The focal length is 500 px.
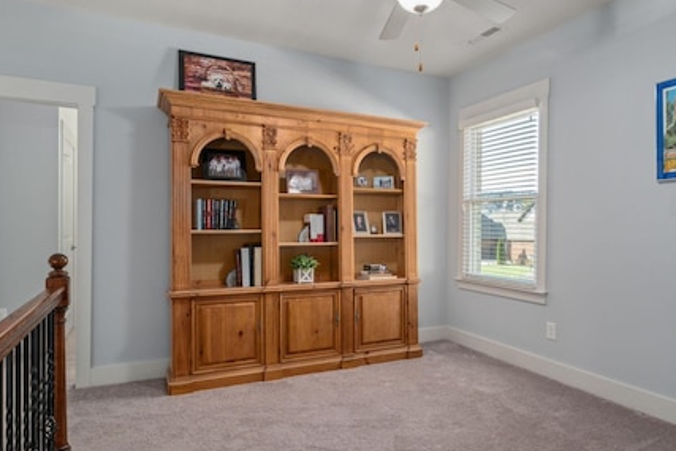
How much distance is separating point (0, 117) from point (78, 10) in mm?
1588

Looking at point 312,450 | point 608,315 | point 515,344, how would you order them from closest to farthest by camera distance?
point 312,450 → point 608,315 → point 515,344

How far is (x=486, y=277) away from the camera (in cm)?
433

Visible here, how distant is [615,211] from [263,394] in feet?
8.54

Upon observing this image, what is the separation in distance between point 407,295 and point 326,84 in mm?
1922

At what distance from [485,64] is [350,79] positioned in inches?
46.5

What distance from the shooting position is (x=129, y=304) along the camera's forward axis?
370 cm

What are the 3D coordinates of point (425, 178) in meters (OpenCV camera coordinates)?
(0.83, -0.45, 4.75)

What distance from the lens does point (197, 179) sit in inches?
144

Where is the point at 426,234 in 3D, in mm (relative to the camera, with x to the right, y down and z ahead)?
(851, 93, 4758)

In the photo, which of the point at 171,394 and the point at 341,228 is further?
the point at 341,228

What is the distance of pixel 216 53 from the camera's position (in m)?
3.94

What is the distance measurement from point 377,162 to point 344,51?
0.98 metres

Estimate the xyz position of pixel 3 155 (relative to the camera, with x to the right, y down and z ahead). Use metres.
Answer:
(-2.88, -0.60, 4.50)

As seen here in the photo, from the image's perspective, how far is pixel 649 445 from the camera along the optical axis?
2.50m

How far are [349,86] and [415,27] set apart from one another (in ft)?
2.97

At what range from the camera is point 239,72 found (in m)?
3.98

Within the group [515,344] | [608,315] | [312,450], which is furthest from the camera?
[515,344]

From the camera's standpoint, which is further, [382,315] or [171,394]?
[382,315]

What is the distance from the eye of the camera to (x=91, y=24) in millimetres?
3603

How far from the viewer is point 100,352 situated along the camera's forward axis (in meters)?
3.62

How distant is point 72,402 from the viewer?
3236mm

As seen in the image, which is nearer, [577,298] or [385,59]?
[577,298]
